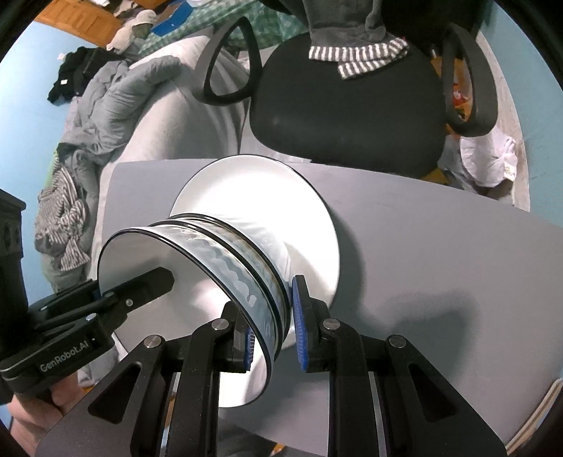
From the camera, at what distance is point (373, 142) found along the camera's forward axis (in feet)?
1.278

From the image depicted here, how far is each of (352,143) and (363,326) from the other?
0.352 metres

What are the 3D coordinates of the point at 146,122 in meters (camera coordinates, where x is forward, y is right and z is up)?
(0.664, -0.518, 0.415)

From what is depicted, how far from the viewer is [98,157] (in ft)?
2.360

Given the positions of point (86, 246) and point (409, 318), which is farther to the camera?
point (86, 246)

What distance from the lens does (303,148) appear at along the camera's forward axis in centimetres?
45.7

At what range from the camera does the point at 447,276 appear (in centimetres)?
15.9

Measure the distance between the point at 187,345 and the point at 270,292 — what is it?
1.64 inches

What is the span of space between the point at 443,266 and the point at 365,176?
0.113 metres

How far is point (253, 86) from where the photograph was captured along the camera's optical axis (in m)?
0.482

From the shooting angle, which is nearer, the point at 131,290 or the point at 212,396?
the point at 212,396

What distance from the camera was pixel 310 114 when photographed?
43.2cm

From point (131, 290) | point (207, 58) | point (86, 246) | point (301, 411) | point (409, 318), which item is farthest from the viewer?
point (86, 246)

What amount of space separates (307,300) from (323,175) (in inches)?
5.38

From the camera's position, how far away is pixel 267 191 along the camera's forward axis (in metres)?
0.173

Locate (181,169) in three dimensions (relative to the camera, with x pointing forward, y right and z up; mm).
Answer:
(265, -133, 80)

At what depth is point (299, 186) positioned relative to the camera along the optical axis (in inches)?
6.25

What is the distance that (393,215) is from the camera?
0.179m

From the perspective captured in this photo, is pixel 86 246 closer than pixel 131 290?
No

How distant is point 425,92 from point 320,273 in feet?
1.563

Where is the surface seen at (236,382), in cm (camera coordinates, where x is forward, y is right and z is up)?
(9.2, -2.3, -8.0)

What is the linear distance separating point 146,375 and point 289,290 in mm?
82

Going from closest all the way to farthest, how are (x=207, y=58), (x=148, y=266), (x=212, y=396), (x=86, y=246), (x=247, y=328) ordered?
(x=212, y=396) < (x=247, y=328) < (x=148, y=266) < (x=207, y=58) < (x=86, y=246)
